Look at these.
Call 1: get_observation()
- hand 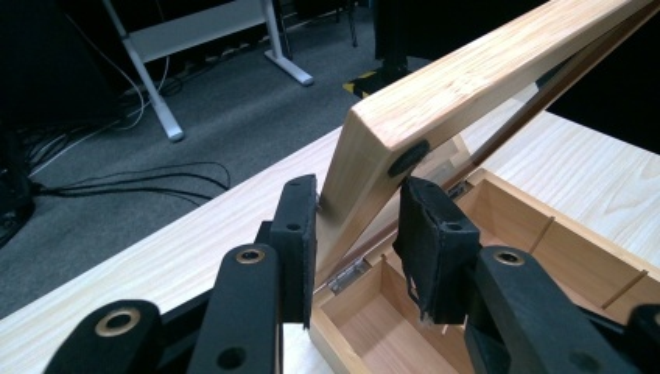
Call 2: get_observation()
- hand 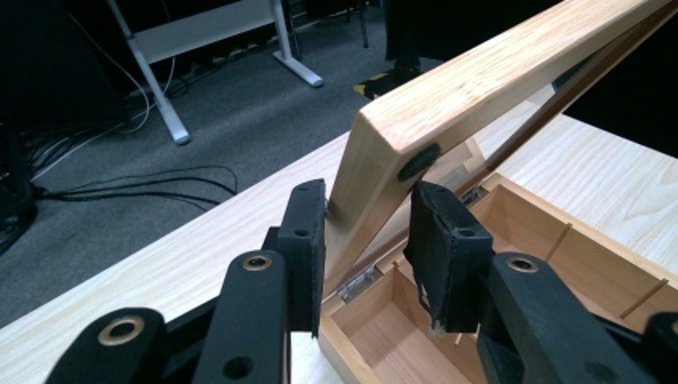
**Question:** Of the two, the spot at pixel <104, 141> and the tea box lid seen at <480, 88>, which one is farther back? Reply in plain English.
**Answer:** Comparing how far the spot at pixel <104, 141> and the tea box lid seen at <480, 88> are from the camera, the farther is the spot at pixel <104, 141>.

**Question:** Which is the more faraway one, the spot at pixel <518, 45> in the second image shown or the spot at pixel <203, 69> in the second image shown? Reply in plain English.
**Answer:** When the spot at pixel <518, 45> in the second image shown and the spot at pixel <203, 69> in the second image shown are compared by camera distance, the farther is the spot at pixel <203, 69> in the second image shown.

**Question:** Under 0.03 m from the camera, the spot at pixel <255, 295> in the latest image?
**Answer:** no

